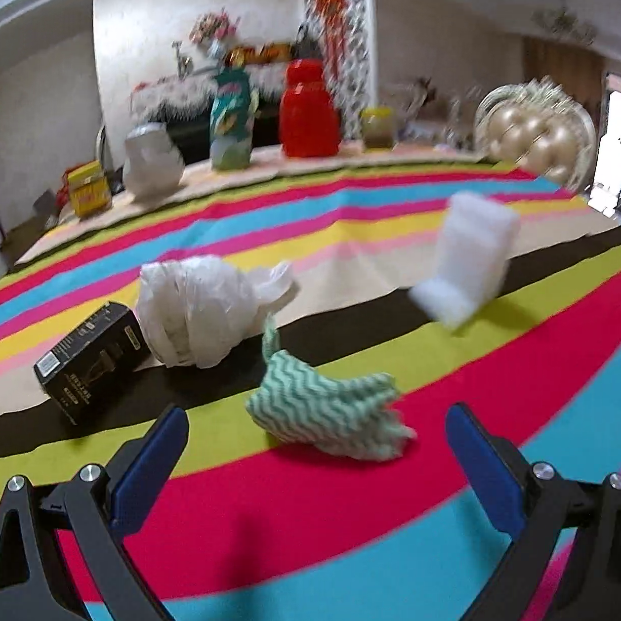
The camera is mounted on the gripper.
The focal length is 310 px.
From the lens, the white foam block located at (470, 260) is about 208 mm away.
Given the crumpled green-and-white zigzag cloth located at (329, 417) and the crumpled white plastic bag located at (202, 311), the farther one from the lens is the crumpled white plastic bag.
The span of the crumpled white plastic bag located at (202, 311) from edge to edge is 71 mm.
The black box located at (91, 361) appears at a camera distance of 159 mm.
